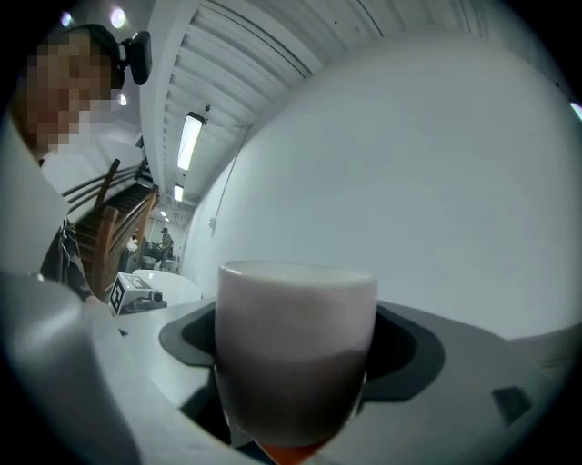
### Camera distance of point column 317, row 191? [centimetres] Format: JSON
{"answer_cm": 38.0}

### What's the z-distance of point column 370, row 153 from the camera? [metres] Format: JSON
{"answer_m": 0.288}

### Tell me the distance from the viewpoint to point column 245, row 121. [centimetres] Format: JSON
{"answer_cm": 133.8}

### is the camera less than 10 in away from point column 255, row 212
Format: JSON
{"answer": false}

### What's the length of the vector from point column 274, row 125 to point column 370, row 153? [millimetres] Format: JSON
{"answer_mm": 856}

